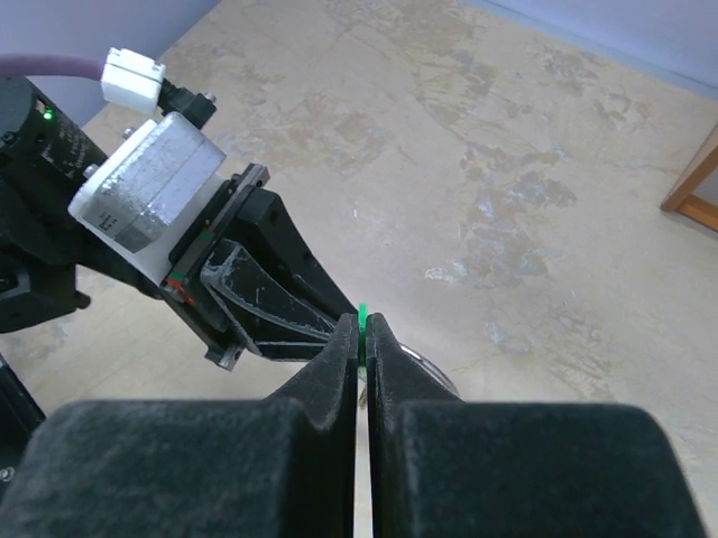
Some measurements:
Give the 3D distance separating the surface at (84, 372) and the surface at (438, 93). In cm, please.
approx 51.2 centimeters
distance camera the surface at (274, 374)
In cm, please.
I'd estimate 43.5 centimeters.
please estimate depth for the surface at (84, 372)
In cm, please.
The surface at (84, 372) sits about 47.5 centimeters away.
